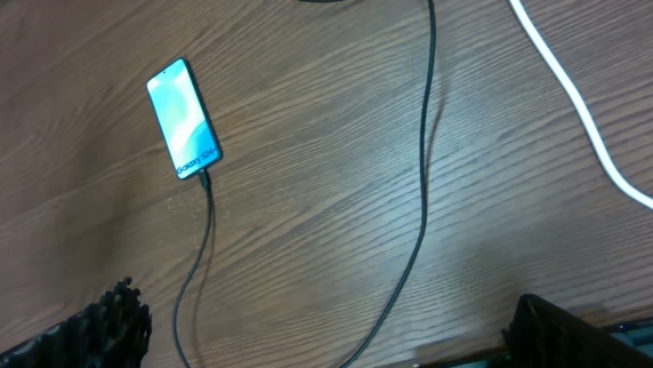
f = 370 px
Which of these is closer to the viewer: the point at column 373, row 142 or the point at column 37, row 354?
the point at column 37, row 354
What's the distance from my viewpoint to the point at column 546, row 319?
3.2 inches
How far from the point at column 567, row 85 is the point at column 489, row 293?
8.6 inches
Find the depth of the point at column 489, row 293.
14.7 inches
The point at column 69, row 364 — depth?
2.6 inches
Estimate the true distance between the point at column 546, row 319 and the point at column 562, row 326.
0.2 inches
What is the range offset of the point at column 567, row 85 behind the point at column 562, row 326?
10.8 inches
